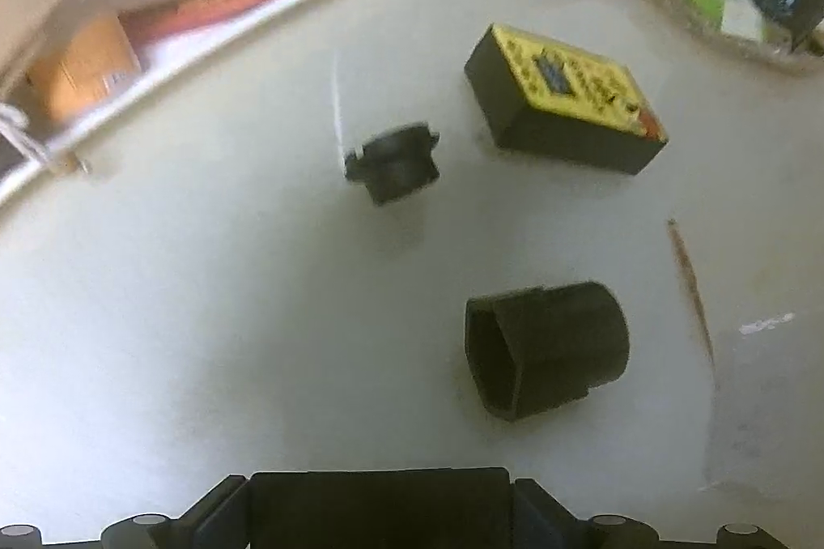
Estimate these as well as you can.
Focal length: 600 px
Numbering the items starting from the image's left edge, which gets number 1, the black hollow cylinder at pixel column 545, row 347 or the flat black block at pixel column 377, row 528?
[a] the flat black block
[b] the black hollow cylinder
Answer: a
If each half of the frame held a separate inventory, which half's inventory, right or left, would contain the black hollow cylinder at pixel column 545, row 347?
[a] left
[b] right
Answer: b
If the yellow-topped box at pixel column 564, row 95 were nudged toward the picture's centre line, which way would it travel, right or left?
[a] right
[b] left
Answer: b
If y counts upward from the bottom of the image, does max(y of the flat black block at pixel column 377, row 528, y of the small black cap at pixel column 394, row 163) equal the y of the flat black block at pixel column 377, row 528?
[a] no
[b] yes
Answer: a
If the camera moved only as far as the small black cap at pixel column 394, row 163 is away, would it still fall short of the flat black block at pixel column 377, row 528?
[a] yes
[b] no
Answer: b
